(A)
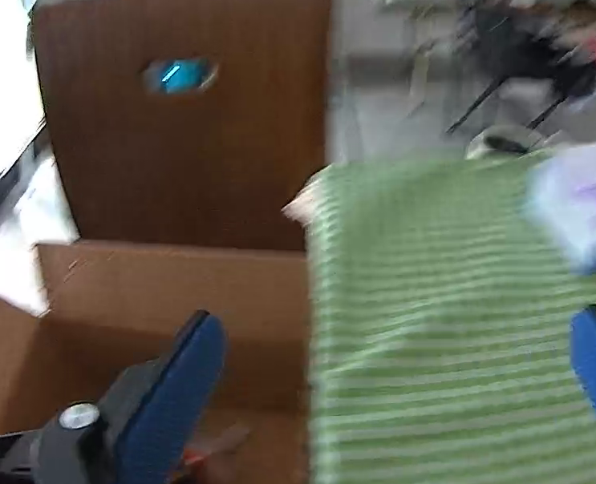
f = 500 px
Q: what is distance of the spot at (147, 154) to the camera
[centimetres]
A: 61 centimetres
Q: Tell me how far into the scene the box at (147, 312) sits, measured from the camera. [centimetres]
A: 48 centimetres
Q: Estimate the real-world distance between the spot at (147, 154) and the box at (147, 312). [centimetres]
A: 23 centimetres
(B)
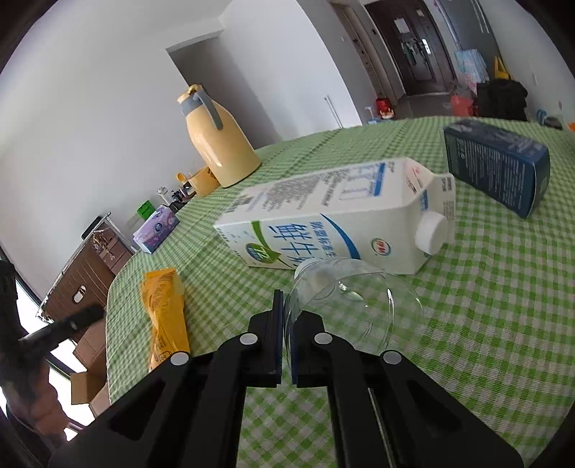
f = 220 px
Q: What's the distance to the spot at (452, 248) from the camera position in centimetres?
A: 15 centimetres
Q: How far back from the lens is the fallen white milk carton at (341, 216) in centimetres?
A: 15 centimetres
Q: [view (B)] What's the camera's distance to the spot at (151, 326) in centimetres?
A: 28 centimetres
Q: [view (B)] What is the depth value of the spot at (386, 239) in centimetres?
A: 15 centimetres
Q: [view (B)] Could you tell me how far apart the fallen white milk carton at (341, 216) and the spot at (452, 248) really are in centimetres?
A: 11 centimetres
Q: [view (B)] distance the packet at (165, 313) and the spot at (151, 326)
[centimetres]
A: 11 centimetres
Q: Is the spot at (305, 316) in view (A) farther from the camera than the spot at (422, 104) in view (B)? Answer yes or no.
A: No
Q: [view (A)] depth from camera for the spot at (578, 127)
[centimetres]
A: 190 centimetres
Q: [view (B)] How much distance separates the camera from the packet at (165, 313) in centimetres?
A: 22 centimetres
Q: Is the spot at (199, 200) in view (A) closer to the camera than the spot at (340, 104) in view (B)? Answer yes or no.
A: Yes
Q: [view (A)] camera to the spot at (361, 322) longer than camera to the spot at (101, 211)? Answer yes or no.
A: No
